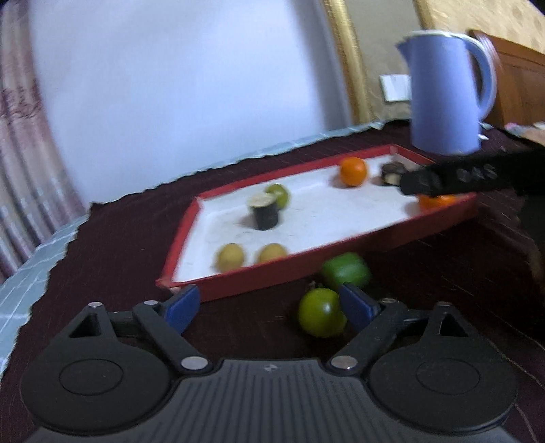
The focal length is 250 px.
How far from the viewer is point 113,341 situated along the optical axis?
2.42 inches

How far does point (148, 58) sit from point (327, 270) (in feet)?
3.238

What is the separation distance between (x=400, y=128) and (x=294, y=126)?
428mm

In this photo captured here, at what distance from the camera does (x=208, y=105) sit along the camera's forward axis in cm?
83.5

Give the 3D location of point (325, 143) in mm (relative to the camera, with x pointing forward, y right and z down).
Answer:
(564, 128, -195)

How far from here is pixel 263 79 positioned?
31.24 inches

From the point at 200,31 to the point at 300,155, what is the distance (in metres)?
0.648

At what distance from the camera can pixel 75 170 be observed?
911 millimetres

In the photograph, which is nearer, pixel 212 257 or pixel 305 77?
pixel 212 257

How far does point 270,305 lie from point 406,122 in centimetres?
61.1

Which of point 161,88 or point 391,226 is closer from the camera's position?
point 391,226

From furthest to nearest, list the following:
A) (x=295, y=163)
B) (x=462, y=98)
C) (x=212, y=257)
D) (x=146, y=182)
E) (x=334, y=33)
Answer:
(x=146, y=182)
(x=334, y=33)
(x=295, y=163)
(x=462, y=98)
(x=212, y=257)

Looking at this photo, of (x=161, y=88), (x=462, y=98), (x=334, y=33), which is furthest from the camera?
(x=161, y=88)

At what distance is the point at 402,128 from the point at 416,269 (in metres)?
0.503

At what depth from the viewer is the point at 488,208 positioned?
21.7 cm

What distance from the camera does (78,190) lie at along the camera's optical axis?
0.960 metres

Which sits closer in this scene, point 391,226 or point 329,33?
point 391,226

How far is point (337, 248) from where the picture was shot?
196 mm

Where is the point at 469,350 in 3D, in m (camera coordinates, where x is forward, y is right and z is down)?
(0.052, 0.060, 0.037)

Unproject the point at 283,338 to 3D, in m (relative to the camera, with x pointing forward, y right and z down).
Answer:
(0.171, 0.009, 0.080)

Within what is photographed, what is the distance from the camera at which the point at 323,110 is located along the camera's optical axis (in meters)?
0.851

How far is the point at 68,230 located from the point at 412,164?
2.810 ft

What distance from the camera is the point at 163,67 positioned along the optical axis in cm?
74.5
